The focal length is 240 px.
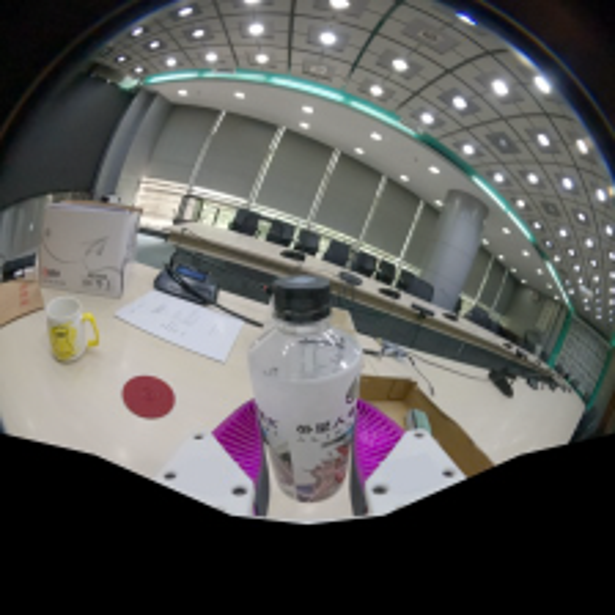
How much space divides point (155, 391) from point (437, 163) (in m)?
4.531

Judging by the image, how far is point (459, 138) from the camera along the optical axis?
203.8 centimetres

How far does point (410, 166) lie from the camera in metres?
3.817

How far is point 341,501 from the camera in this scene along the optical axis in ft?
0.788

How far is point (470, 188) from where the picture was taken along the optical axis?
3.261 m

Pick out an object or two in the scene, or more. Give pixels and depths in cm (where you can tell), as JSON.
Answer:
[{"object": "white label", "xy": [306, 393]}, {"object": "red round coaster", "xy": [149, 399], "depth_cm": 28.1}, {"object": "pale tabletop", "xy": [83, 407]}, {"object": "yellow mug", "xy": [72, 336]}]

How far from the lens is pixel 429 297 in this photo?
11.295ft

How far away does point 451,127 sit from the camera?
189.5cm

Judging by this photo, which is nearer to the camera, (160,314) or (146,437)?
(146,437)

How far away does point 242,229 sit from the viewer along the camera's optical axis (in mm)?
4405

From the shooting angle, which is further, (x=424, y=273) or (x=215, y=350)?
(x=424, y=273)

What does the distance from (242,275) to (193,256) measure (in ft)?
1.559

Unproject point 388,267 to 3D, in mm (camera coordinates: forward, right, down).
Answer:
(5671, 1966, -952)

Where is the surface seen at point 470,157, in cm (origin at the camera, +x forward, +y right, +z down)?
(233.6, 236.7, -216.9)

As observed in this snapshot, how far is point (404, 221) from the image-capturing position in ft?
18.132

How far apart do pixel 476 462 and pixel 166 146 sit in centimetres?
603.8

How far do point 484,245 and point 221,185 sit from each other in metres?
7.762

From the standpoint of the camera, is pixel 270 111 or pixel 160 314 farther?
pixel 270 111
